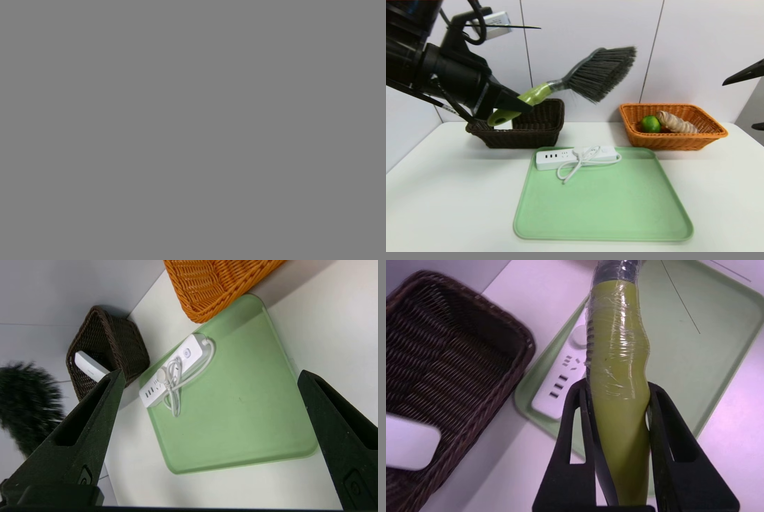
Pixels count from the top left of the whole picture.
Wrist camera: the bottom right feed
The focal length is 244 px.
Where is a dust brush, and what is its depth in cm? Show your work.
Location: (619, 372)
Opposite edges: (589, 382), (647, 382)
Size in the image = 647 - 589 = 58 px
Actual size: about 2.5 cm
Distance = focal length * actual size / size in the image = 244 * 2.5 / 58 = 10.5 cm
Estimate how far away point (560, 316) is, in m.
0.41
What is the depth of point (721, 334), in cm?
39.6
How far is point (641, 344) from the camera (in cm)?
10.4
